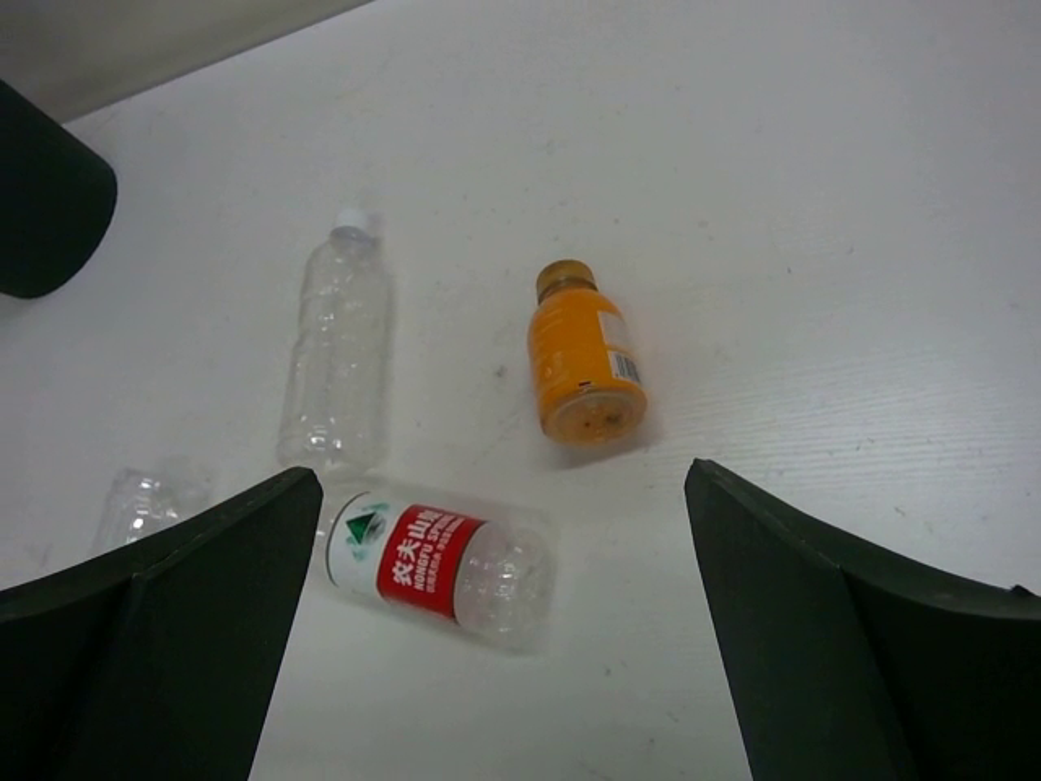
Question: How wide does the label seen at column 396, row 552 measure?
A) 12 cm
B) 6 cm
Answer: B

Question: How wide must the gripper open to fit around the bottle seen at column 591, row 397?
A) 6 cm
B) 12 cm
C) 27 cm
Answer: A

Question: Please estimate the real-world length of the bottle seen at column 591, row 397, taking its longest visible dimension.
A) 6 cm
B) 12 cm
C) 3 cm
D) 25 cm
Answer: B

Question: Give the depth of the bottle seen at column 591, row 397 relative to the camera.
A) 35 cm
B) 71 cm
Answer: A

